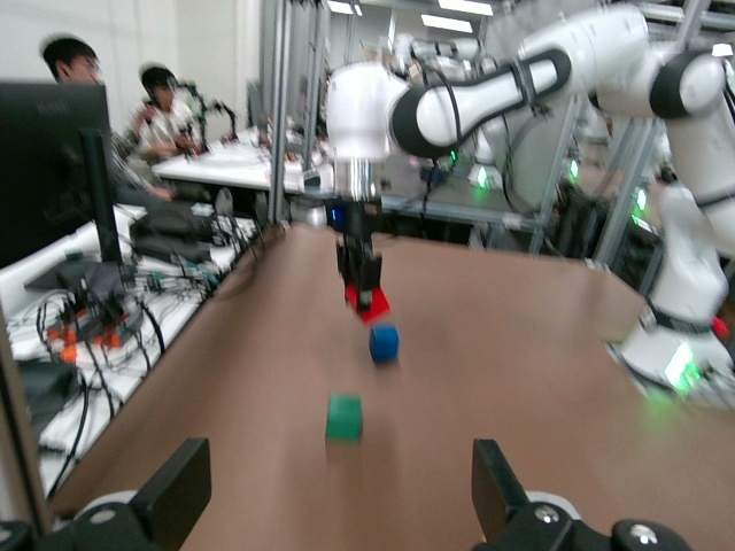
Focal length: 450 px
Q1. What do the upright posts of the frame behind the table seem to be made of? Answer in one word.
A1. Metal

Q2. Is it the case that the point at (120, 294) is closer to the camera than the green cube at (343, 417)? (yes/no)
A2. no

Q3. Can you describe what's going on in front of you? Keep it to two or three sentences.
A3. A white robot arm is reaching over a brown table, with its dark gripper at a red block above a blue one, and a green block sits nearby. On the left are a monitor and a desk covered in tangled cables. Two people are sitting in the background of what looks like a lab.

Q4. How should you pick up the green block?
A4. Grip opposite sides gently, then lift straight up.

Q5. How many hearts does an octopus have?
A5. Three hearts

